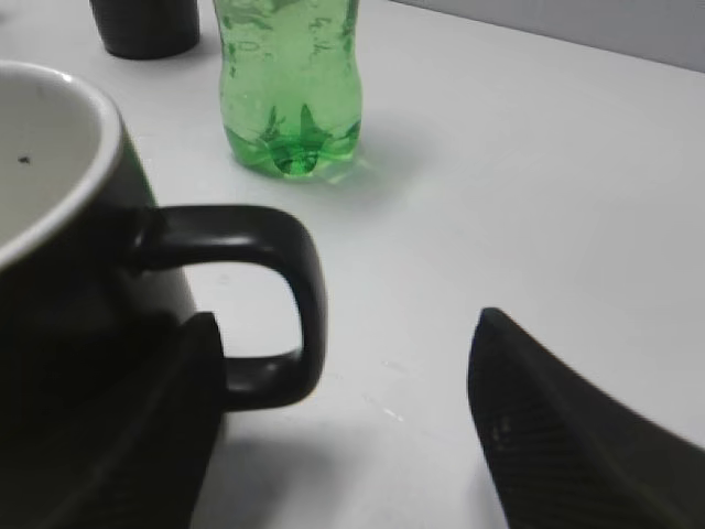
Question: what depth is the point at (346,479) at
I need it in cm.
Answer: 13.6 centimeters

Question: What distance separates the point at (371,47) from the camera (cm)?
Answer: 34.2 centimeters

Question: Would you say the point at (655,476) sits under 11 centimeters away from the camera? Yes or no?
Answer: yes

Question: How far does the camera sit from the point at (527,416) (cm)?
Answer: 9.1 centimeters

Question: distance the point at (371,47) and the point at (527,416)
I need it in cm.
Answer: 29.5 centimeters

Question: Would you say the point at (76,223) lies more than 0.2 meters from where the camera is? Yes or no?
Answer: no

